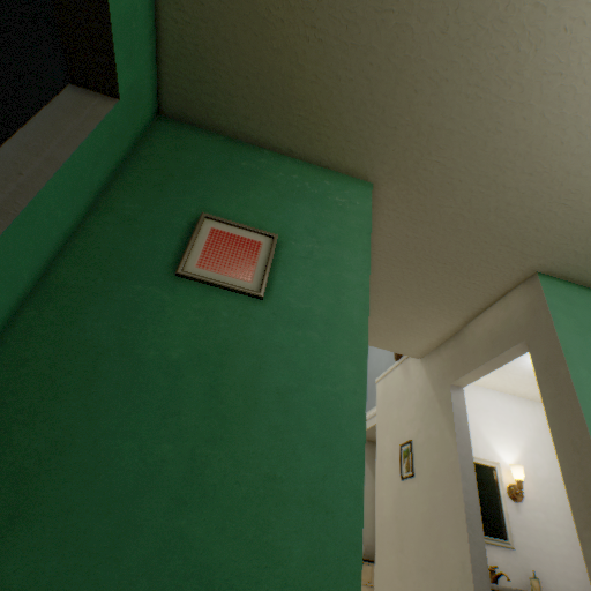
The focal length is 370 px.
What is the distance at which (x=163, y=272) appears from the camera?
1406mm

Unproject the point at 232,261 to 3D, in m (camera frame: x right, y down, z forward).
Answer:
(-0.26, -0.14, 1.51)

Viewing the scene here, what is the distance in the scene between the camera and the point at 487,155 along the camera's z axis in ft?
6.14

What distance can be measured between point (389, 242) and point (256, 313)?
1338mm

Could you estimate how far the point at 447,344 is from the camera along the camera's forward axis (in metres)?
3.22

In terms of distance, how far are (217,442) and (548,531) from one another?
351cm

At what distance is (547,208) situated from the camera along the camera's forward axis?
207cm

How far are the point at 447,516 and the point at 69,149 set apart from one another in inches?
122

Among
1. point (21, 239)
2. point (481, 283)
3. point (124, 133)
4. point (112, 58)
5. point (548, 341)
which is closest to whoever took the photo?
point (21, 239)

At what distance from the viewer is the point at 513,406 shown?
3.82 metres

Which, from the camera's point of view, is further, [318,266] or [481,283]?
[481,283]

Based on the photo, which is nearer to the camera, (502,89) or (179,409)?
(179,409)

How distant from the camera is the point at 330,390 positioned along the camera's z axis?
133cm

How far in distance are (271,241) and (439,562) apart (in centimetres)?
254

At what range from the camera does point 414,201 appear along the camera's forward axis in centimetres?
215

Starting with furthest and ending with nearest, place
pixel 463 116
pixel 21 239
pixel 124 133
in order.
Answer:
pixel 463 116 → pixel 124 133 → pixel 21 239

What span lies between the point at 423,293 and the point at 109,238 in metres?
2.19

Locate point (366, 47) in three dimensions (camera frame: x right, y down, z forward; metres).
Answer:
(0.30, -1.05, 1.56)

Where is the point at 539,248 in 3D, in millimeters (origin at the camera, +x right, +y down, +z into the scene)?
(1492, -288, 2307)

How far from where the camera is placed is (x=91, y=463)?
3.32 ft

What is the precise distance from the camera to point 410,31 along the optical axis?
1.50 meters

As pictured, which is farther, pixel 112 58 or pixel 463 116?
pixel 463 116

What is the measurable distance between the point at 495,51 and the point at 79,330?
1915 mm
